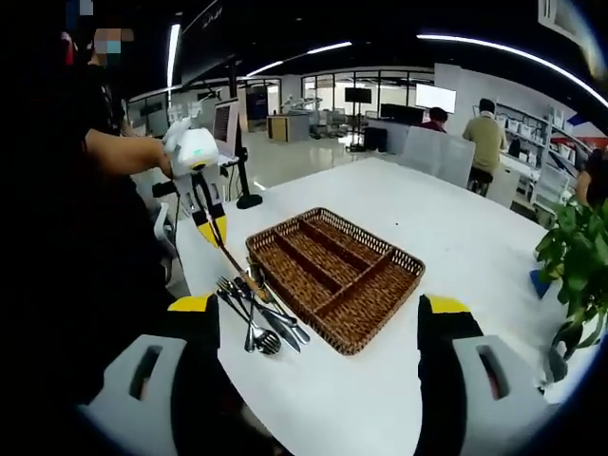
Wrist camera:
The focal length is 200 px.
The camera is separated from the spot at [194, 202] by 27.7 centimeters.
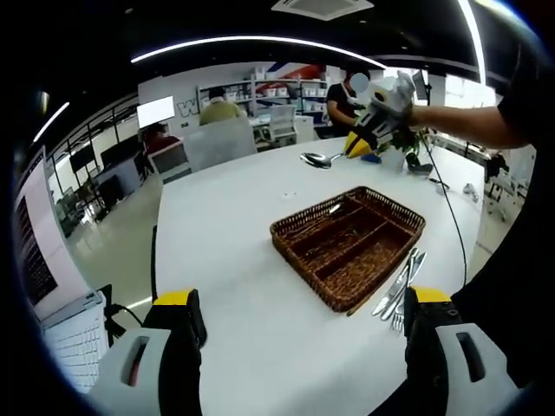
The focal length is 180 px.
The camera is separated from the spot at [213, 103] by 177.8 centimeters.
